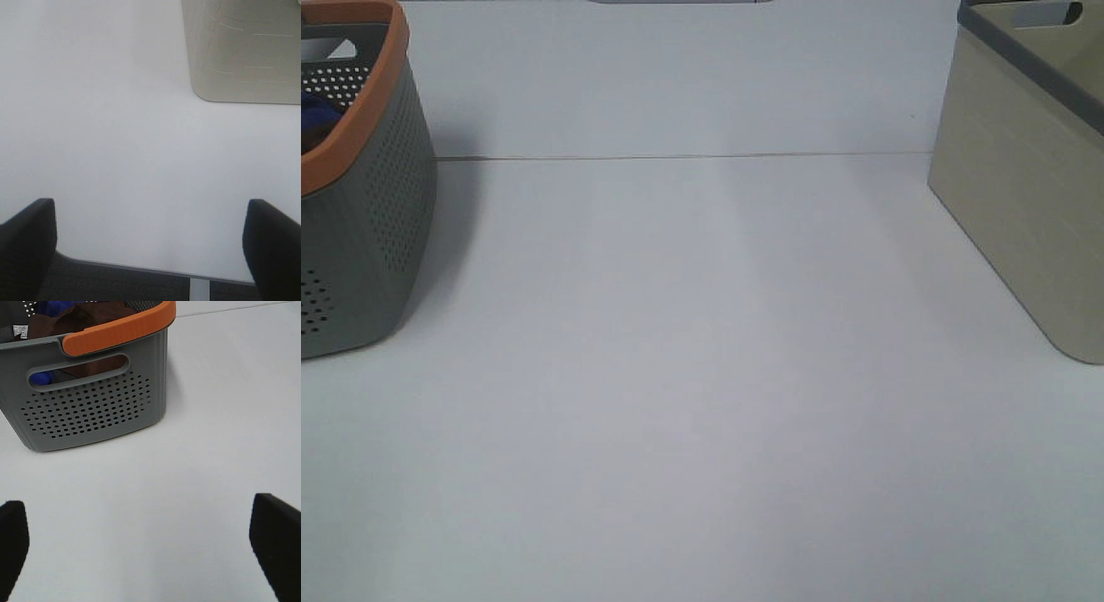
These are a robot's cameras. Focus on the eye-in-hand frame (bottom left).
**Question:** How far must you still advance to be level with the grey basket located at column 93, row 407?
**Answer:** 30.1 cm

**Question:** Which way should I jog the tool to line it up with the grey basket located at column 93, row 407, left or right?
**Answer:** left

